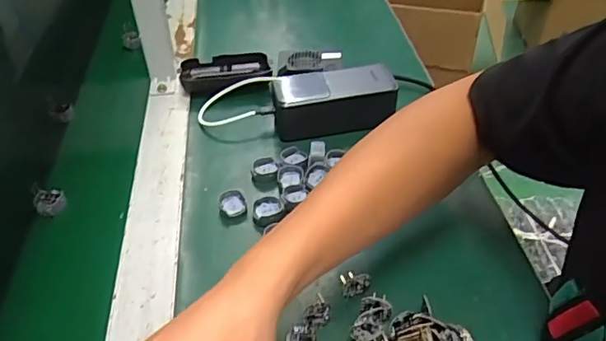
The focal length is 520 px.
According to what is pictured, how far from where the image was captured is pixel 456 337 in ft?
1.19

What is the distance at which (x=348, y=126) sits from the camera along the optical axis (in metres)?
0.56

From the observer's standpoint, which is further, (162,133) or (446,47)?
(446,47)

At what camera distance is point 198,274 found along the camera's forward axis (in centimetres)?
43.1

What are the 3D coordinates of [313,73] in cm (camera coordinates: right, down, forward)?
(1.1, -10.4, 55.6)

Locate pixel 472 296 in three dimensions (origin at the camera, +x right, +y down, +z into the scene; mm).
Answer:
(133, 100, 406)

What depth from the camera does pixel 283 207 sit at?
1.554 ft

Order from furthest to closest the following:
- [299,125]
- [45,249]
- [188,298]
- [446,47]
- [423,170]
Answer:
[446,47] > [299,125] > [45,249] > [188,298] > [423,170]

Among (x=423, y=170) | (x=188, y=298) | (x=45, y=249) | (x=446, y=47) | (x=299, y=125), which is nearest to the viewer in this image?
(x=423, y=170)

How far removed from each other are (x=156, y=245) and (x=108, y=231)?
56 millimetres

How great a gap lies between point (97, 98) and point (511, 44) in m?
1.92

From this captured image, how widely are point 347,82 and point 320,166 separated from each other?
0.10 metres

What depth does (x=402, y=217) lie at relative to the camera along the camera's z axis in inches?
14.72

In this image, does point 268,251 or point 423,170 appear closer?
point 268,251

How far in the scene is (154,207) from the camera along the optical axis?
483 mm

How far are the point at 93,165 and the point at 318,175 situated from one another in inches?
9.17

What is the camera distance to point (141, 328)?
39.3 centimetres

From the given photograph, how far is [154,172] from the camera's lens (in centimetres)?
51.8

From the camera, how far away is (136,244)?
45.8 cm

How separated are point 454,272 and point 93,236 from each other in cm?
32.1

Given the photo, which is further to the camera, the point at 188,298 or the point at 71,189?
the point at 71,189

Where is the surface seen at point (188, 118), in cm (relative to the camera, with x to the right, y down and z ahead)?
(-13.0, -5.9, 58.4)
